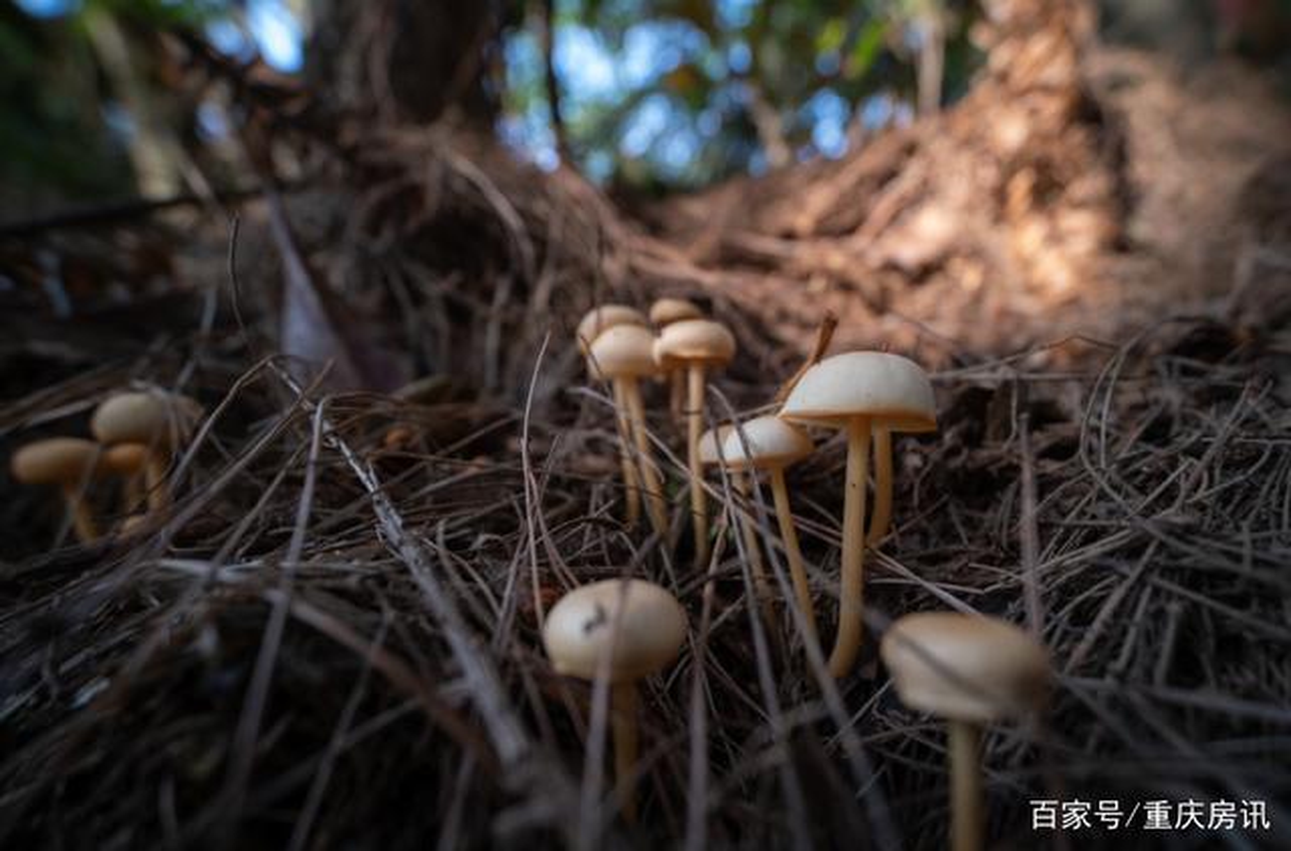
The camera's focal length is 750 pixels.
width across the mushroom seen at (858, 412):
25 millimeters
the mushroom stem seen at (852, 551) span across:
4 millimeters
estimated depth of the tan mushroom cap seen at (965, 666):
95 millimeters
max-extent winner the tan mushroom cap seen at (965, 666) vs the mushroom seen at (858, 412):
the mushroom
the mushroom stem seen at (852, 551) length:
46 millimeters
